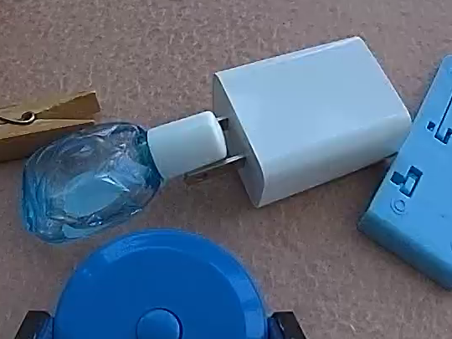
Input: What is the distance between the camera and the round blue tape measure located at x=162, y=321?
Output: 0.110 m
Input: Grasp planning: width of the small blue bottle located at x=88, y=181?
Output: 0.025 m
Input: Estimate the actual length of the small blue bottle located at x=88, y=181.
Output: 0.056 m
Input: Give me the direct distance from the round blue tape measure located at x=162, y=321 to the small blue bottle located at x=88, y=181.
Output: 0.040 m
